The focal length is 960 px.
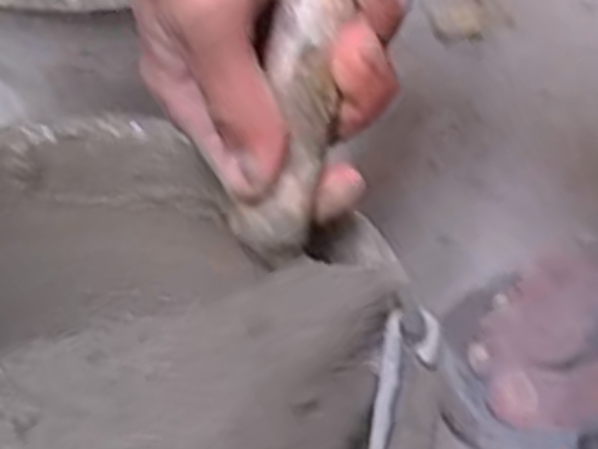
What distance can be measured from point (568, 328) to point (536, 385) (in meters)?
0.04

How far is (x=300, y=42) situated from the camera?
0.982 ft

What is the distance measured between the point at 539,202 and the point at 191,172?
27.3 cm

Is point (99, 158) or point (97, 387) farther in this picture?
point (99, 158)

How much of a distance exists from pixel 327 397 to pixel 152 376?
0.05m

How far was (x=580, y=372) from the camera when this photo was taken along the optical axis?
46.4cm

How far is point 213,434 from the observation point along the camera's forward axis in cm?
25.6

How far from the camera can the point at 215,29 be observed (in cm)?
26.7

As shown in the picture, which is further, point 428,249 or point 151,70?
point 428,249

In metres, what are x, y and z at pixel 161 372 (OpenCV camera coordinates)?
(-0.041, 0.044, 0.280)

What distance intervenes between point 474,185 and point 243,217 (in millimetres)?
322

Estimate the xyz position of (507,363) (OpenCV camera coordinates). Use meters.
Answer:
(0.100, 0.068, 0.475)

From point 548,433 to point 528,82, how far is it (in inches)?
11.80

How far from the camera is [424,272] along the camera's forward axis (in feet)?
1.79

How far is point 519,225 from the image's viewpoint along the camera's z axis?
57.3cm

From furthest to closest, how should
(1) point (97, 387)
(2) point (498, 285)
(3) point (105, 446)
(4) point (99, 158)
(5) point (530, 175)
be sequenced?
(5) point (530, 175) → (2) point (498, 285) → (4) point (99, 158) → (1) point (97, 387) → (3) point (105, 446)

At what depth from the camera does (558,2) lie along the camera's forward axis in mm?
752

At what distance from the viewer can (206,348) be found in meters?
0.28

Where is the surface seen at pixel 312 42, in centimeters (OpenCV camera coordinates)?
(0.4, -5.6, 29.9)

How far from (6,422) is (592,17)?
0.56 metres

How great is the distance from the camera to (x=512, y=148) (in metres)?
0.63

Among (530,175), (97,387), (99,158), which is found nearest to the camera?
(97,387)

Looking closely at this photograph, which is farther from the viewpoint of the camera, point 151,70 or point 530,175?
point 530,175
